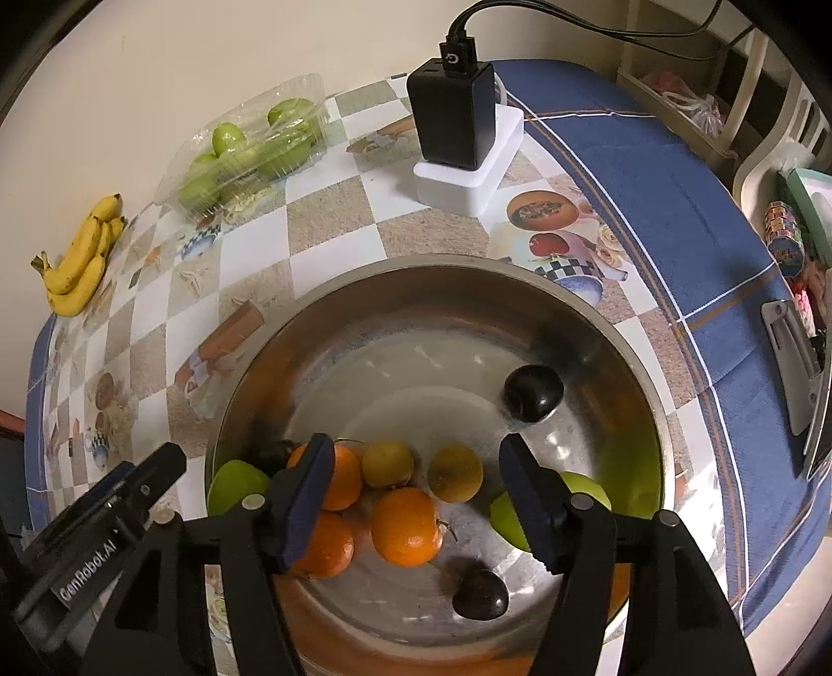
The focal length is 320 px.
Which of the dark round fruit located at (533, 390) or the large green fruit located at (229, 134) would a ball rolled straight from the camera at constant speed take longer to hit, if aimed at each in turn?
the large green fruit
Which of the dark round fruit located at (533, 390) or the large green fruit located at (229, 134) would come nearer the other if slid rightward in the camera's view?
the large green fruit
An arm moving in from the image's left side grabs the first object it reaches horizontally. Which is it, the small brownish-yellow fruit located at (455, 472) or the large green fruit located at (229, 134)?
the large green fruit
